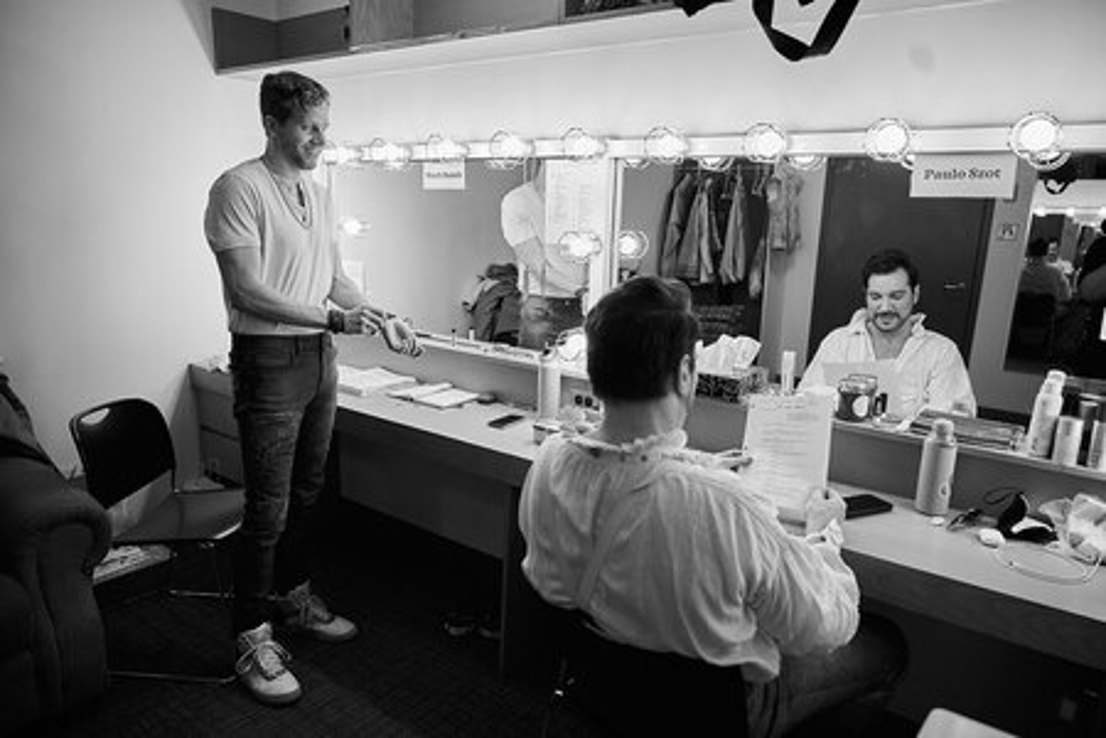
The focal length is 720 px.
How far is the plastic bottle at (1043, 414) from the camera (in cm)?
170.2
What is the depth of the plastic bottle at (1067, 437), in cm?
165.7
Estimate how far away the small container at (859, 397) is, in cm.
196.2
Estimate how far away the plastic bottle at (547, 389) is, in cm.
233.6
